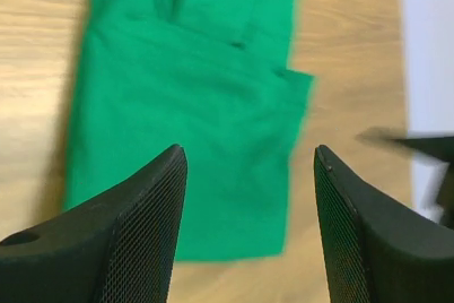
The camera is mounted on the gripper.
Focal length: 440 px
> What's the camera depth reading for the cloth at pixel x=184, y=66?
0.376 meters from the camera.
> How much do the fingers need to go left or right to get in line with the cloth at pixel x=184, y=66?
From here, 0.063 meters to the left.
